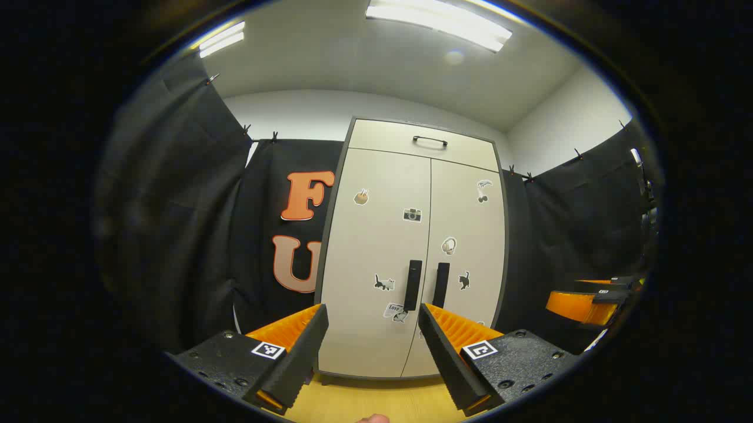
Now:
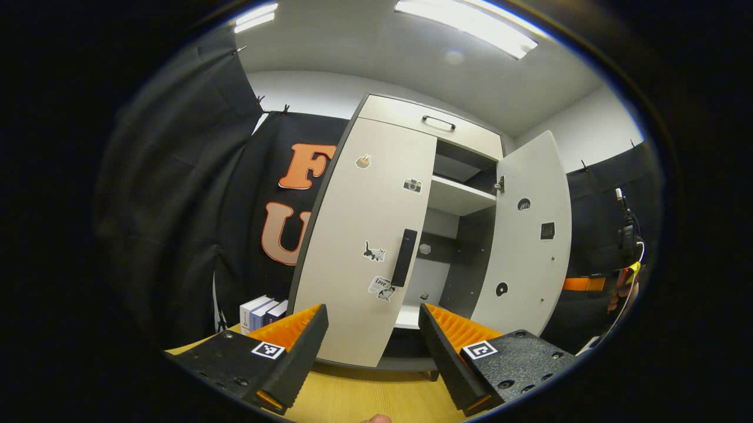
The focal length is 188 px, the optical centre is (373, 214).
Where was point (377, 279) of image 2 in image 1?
[391, 306]
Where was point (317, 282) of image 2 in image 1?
[336, 315]
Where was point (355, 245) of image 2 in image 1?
[366, 279]
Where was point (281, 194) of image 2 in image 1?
[285, 226]
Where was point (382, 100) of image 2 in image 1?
[369, 124]
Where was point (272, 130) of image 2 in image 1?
[265, 160]
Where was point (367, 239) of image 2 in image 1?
[376, 272]
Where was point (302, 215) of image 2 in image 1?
[310, 245]
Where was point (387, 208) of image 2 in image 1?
[391, 240]
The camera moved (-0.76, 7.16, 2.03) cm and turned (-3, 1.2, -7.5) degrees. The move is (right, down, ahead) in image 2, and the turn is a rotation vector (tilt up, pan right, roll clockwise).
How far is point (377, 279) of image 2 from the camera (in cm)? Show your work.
In image 1: (391, 306)
Lens distortion: too large to triangulate
Depth ≈ 41.5 cm
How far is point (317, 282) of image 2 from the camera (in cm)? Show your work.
In image 1: (336, 315)
Lens distortion: too large to triangulate
Depth ≈ 40.4 cm
